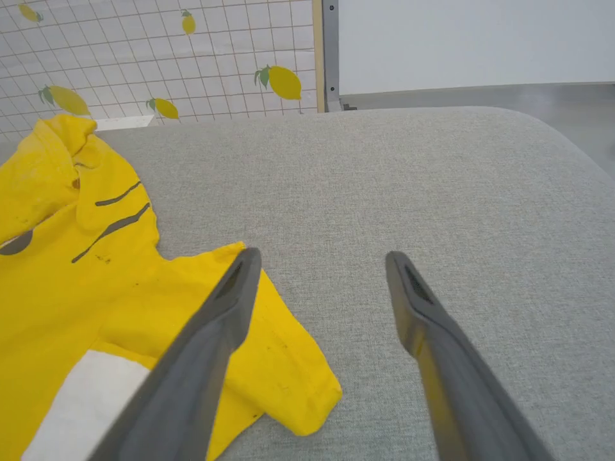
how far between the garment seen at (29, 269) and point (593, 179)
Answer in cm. about 49.4 cm
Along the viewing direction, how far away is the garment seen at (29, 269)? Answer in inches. about 9.0 in
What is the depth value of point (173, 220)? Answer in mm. about 265 mm
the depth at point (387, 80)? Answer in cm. about 101.0 cm
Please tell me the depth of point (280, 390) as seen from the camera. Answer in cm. about 16.5 cm
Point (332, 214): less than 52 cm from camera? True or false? true
